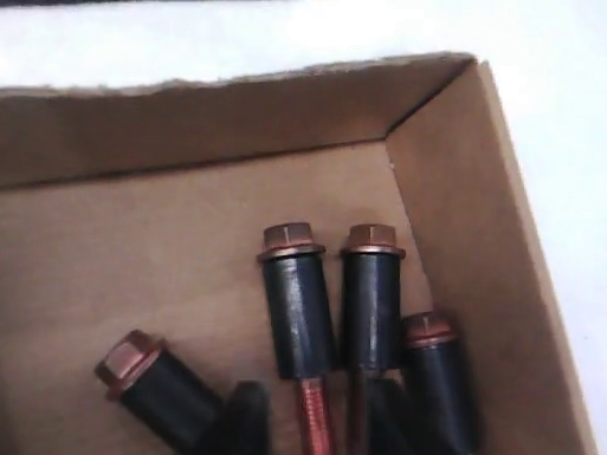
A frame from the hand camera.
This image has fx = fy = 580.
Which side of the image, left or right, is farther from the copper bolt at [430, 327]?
left

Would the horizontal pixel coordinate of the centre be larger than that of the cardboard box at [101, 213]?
yes

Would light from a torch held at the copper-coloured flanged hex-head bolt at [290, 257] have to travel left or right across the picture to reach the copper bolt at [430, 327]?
right

